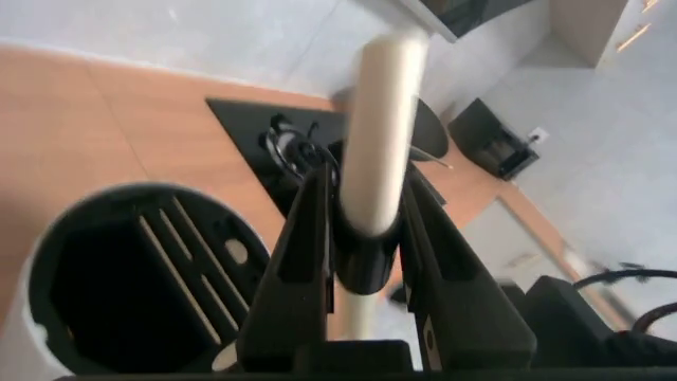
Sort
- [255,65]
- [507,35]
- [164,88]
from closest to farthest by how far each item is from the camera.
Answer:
[164,88], [255,65], [507,35]

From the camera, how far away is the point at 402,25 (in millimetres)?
876

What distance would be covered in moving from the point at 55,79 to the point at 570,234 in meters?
1.713

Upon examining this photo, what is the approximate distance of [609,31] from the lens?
3.373 feet

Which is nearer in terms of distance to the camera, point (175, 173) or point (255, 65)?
point (175, 173)

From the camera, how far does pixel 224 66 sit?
2.232ft

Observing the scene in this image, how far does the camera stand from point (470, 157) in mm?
1350

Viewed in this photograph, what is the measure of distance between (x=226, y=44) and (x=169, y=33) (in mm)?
106

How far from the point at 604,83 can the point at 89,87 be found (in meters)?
1.681

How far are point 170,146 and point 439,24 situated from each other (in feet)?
2.295

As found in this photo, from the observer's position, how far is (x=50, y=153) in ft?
1.190

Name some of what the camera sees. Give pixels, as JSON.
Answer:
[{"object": "cream handle", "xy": [380, 126]}]

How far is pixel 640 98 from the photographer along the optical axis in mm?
1272

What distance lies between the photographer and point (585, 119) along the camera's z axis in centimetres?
137.8

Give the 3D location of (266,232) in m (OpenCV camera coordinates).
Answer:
(-0.107, 0.059, 0.509)

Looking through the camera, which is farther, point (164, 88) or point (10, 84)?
point (164, 88)

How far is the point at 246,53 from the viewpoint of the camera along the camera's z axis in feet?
2.221

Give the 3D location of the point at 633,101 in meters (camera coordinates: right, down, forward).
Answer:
(1.140, -0.353, 1.286)
